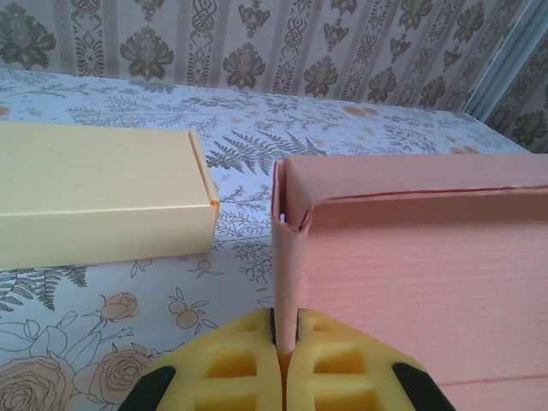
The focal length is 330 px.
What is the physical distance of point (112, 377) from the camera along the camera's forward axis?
0.16 m

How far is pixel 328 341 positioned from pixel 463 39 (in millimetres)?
755

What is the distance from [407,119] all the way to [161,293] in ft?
1.75

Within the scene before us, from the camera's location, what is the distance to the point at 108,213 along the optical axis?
7.40 inches

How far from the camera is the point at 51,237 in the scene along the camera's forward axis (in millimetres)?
184

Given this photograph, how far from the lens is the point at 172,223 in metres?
0.21

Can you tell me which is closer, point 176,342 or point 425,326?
point 425,326

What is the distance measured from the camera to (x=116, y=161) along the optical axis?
0.22 m

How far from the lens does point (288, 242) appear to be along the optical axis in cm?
6.4

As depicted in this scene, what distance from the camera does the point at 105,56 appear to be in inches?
17.28

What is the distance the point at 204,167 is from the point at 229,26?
0.32m

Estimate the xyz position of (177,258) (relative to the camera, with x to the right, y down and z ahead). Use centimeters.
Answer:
(-6.8, 3.5, 22.7)

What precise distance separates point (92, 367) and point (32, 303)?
5.2cm

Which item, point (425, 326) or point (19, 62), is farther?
point (19, 62)

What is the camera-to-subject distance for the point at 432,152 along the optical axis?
494 millimetres

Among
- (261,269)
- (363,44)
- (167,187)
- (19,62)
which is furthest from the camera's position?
(363,44)

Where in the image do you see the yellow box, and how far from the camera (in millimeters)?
(93,193), 195 millimeters

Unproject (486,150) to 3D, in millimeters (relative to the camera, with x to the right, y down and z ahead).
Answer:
(360, -96, 568)
